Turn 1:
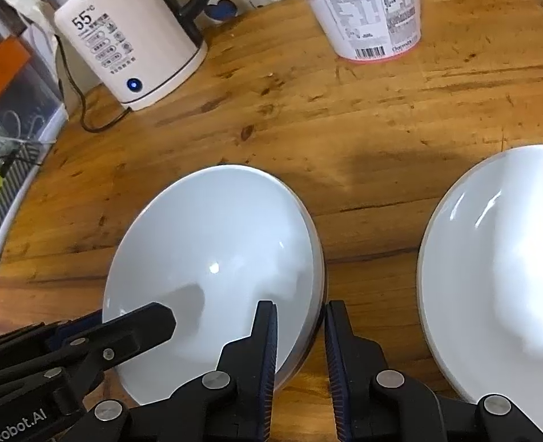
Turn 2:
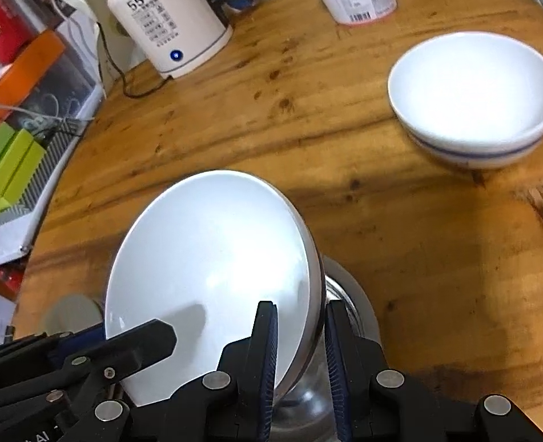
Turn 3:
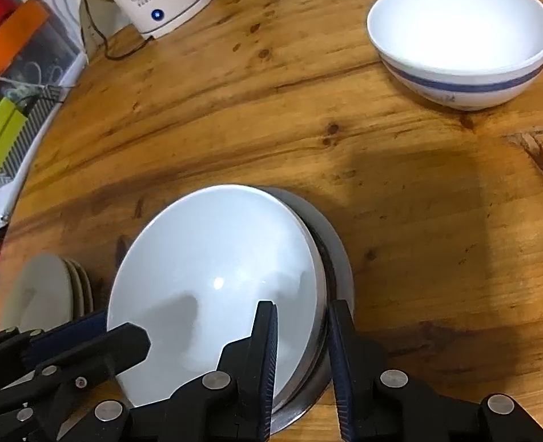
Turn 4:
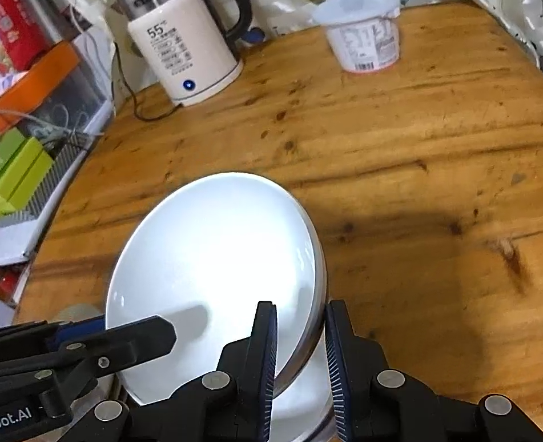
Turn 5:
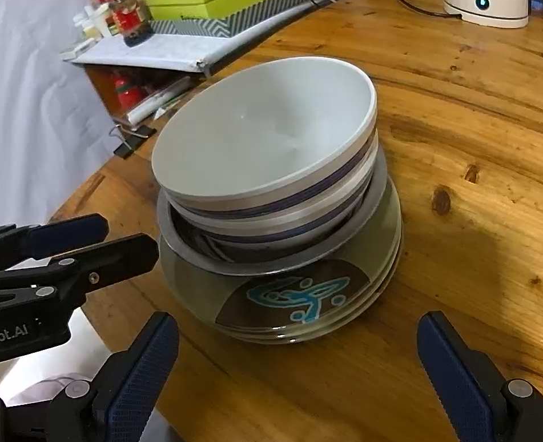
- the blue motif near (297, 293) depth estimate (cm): 17.5
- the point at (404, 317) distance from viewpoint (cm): 18.1
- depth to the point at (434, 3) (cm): 46.8
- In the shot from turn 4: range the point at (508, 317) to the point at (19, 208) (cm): 78.8
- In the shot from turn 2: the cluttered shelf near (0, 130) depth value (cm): 54.2
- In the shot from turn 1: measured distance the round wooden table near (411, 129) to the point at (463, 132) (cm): 3.7
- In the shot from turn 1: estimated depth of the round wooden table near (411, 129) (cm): 22.2
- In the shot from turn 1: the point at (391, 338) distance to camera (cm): 16.0
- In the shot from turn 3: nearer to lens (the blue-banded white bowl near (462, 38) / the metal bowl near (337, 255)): metal bowl
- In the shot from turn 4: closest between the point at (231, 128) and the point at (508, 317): point at (508, 317)
